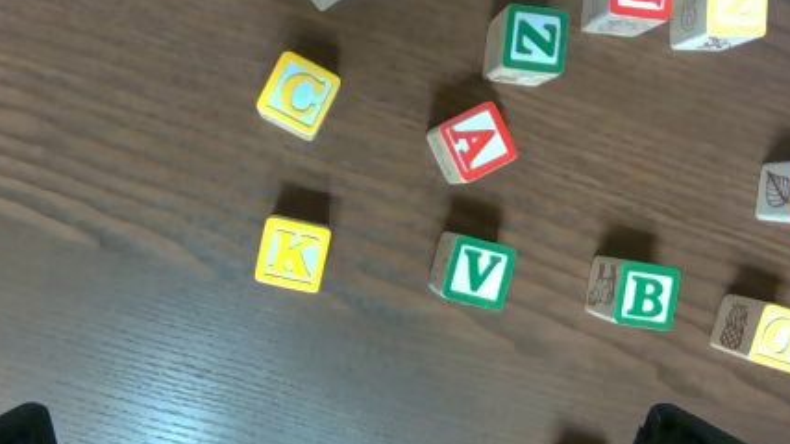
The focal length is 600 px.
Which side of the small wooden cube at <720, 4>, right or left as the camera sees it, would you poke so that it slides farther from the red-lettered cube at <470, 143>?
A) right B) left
B) left
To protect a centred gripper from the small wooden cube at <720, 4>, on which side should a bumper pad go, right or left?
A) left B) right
B) right
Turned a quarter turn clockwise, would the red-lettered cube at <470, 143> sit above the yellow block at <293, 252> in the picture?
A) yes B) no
B) no
